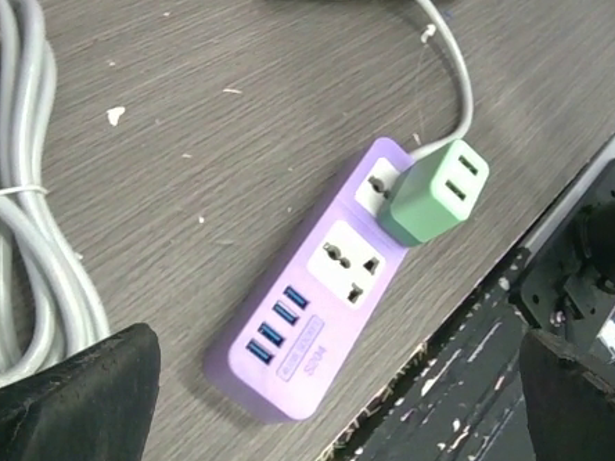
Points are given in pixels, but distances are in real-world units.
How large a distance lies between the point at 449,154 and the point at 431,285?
99 mm

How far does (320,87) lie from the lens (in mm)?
358

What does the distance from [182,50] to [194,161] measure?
61 mm

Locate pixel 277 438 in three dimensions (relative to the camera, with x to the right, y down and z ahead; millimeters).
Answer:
(-14, 99, 281)

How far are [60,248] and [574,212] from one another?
1.153 ft

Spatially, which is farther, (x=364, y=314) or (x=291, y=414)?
(x=364, y=314)

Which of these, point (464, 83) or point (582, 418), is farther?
point (464, 83)

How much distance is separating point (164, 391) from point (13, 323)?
69 millimetres

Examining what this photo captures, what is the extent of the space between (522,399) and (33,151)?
0.29 metres

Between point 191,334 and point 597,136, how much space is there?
0.38 metres

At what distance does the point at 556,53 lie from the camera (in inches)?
19.31

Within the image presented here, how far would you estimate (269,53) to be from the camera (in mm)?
348

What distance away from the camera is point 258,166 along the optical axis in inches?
12.67

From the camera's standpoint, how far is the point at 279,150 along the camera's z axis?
1.086 feet

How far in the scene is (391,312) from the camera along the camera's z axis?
334 millimetres

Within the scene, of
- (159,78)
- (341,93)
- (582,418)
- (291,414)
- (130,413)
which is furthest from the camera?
(341,93)

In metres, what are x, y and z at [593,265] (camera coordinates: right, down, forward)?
(0.201, 0.024, 0.406)

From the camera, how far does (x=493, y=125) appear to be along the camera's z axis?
1.397ft

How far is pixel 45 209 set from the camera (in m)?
0.24

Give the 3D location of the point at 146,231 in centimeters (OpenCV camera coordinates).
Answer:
(-7.4, 0.1, 28.3)

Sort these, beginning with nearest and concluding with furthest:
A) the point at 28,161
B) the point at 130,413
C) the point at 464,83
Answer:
the point at 130,413, the point at 28,161, the point at 464,83

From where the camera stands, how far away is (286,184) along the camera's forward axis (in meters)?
0.33

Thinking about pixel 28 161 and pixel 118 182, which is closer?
pixel 28 161
